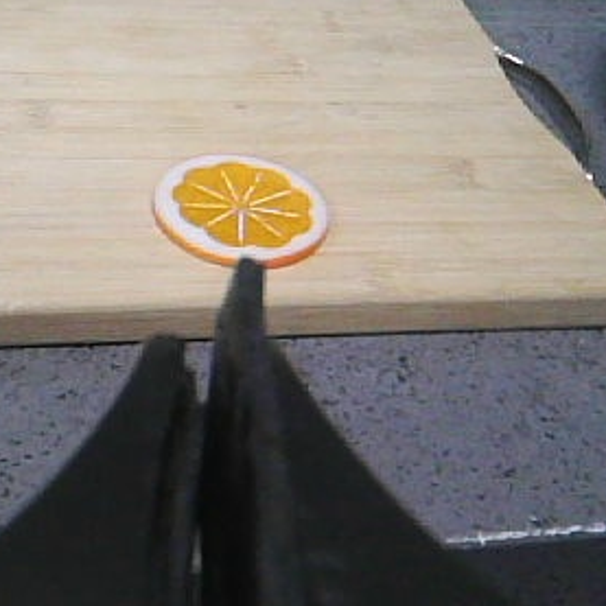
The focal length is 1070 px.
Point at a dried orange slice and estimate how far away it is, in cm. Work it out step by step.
Location: (228, 208)
Endpoints: (153, 205), (326, 214)
Size in pixels = sqrt((326 - 153)^2 + (214 - 205)^2) = 173 px
Actual size ≈ 5.7 cm
Depth = focal length * actual size / size in pixels = 1070 * 5.7 / 173 = 35.3 cm
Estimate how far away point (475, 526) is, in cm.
28.4
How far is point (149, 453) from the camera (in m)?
0.093
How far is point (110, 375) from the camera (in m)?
0.313
